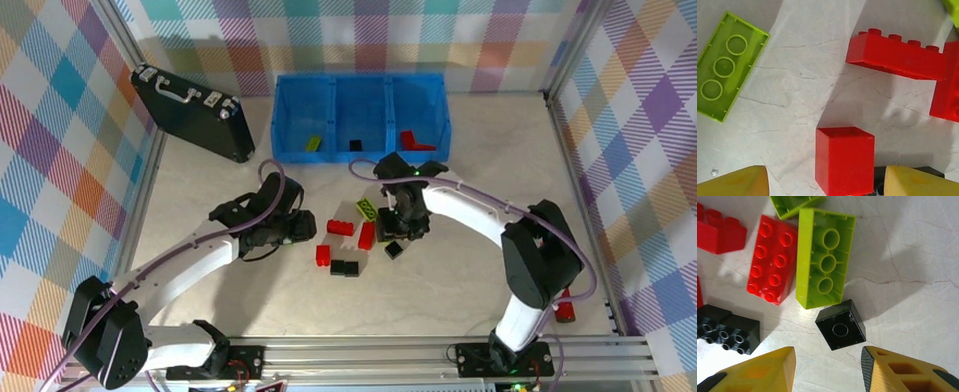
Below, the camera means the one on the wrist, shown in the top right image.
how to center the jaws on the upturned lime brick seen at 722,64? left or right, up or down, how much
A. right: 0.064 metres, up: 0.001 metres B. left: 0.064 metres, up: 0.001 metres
B
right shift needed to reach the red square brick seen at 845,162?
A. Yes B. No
A
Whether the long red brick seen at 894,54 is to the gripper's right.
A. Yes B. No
A
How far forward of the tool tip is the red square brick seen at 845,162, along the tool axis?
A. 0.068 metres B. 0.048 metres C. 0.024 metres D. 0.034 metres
A
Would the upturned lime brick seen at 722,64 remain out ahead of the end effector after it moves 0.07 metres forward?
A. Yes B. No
A
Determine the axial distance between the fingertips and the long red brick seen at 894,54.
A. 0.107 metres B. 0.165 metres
A
